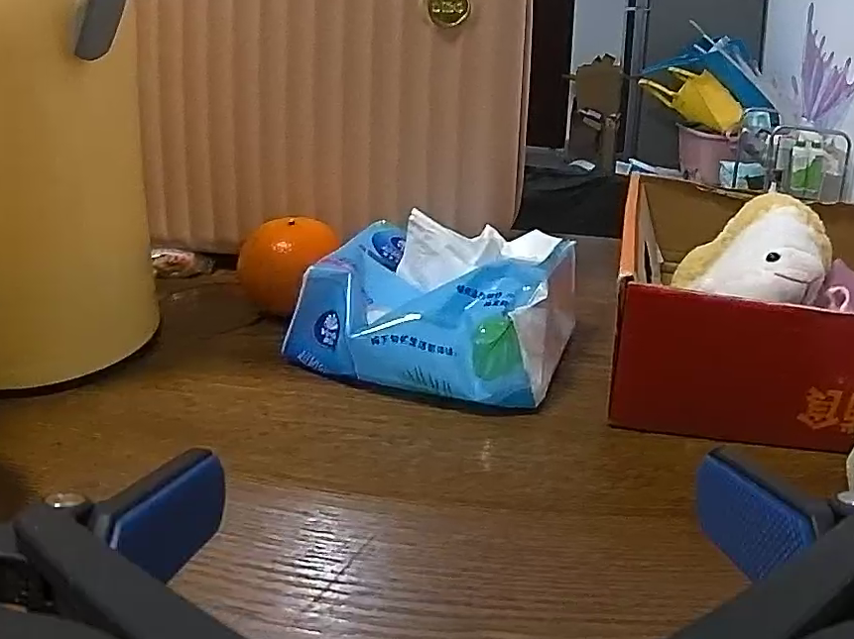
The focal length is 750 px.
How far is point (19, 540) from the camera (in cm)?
8.1
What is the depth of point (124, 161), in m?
0.335
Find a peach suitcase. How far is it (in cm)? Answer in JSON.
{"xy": [328, 78], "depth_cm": 43.6}
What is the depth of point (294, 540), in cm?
24.7
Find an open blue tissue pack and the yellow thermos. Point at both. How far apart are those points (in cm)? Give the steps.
Open blue tissue pack: at (437, 326), depth ≈ 33.6 cm
Yellow thermos: at (21, 108), depth ≈ 27.8 cm
Difference in the image plane ≈ 20.5 cm
Depth difference = 33.6 − 27.8 = 5.8 cm
Distance = √(difference in the image plane² + depth difference²) = √(20.5² + 5.8²) = 21.3 cm
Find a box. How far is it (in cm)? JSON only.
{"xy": [814, 385], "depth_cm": 29.3}
